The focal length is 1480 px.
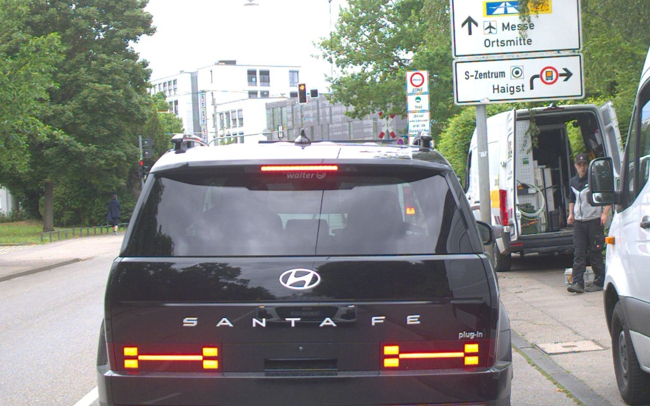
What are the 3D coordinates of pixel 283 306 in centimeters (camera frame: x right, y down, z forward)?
(-16, 41, 591)

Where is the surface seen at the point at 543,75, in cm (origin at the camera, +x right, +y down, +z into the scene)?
(337, -196, 2275)

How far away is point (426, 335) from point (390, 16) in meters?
56.5

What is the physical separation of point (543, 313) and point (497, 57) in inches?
273

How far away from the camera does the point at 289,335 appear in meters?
6.01

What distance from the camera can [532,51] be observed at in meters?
22.8

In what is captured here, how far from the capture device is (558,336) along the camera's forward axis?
14.5 meters

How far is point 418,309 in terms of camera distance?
600cm

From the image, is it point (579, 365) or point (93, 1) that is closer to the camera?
point (579, 365)

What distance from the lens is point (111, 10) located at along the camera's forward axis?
2295 inches

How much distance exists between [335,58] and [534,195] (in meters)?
40.2

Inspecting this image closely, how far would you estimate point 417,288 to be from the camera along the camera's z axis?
19.8 ft

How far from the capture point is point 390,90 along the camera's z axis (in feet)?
202

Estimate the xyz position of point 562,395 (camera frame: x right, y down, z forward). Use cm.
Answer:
(174, 139, 1076)

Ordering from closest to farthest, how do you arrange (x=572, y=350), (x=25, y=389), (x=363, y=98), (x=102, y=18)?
(x=25, y=389), (x=572, y=350), (x=102, y=18), (x=363, y=98)

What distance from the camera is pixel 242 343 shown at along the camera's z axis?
237 inches

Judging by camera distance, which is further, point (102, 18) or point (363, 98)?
point (363, 98)

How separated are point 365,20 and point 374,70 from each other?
2197 millimetres

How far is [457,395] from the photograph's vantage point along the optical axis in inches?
237

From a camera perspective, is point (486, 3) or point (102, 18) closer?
point (486, 3)

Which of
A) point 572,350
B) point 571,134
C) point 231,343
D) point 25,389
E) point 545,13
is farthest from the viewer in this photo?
point 571,134

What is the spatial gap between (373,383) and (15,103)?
3127 centimetres

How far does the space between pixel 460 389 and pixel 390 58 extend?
57804mm
